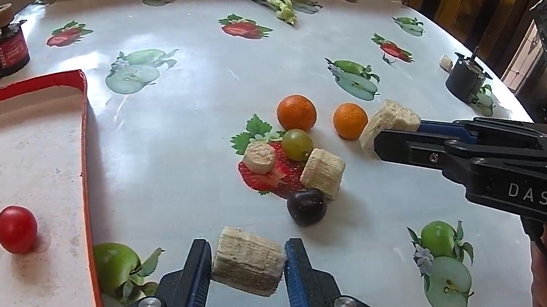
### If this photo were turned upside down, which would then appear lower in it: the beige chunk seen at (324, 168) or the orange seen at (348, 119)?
the orange

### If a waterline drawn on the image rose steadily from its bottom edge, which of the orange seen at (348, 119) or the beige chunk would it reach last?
the orange

